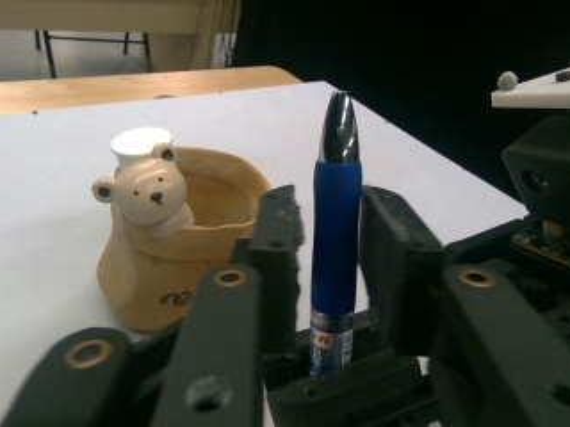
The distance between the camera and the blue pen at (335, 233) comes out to ten centimetres.
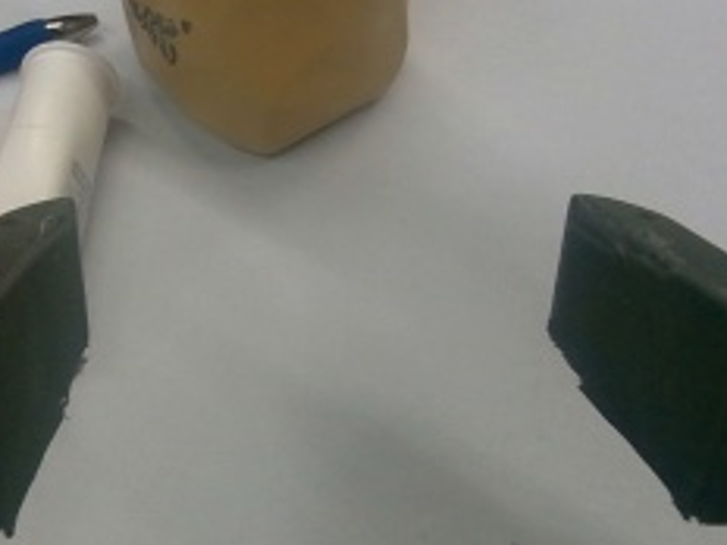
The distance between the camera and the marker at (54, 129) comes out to fifteen centimetres.
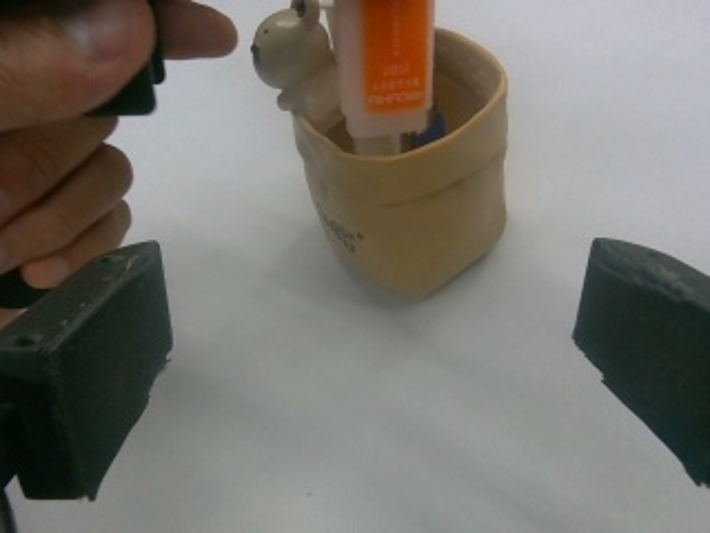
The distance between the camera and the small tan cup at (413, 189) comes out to fifteen centimetres.
